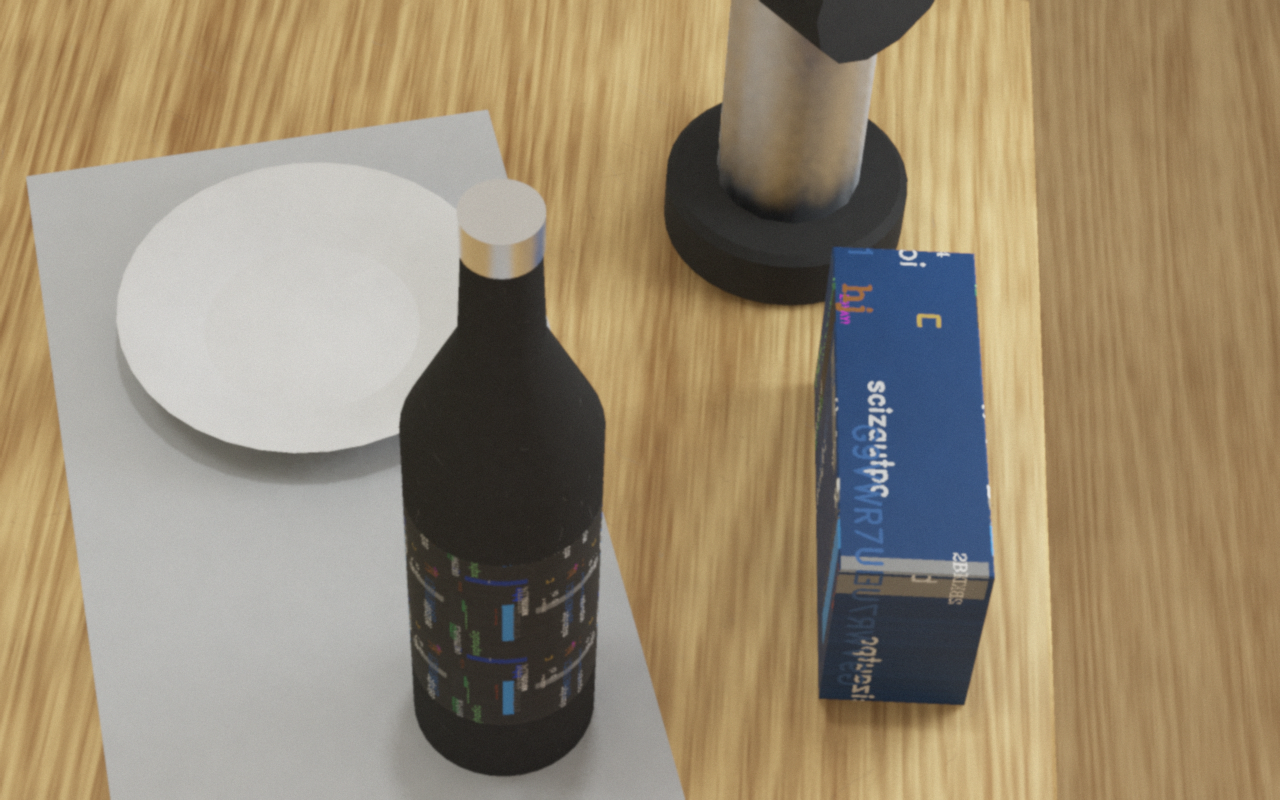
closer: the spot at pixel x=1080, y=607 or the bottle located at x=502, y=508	bottle located at x=502, y=508
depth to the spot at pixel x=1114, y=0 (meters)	2.340
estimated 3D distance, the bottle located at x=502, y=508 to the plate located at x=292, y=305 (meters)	0.326
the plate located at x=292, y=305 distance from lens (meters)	1.263
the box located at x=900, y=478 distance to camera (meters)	1.099
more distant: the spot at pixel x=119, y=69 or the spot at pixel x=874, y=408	spot at pixel x=119, y=69
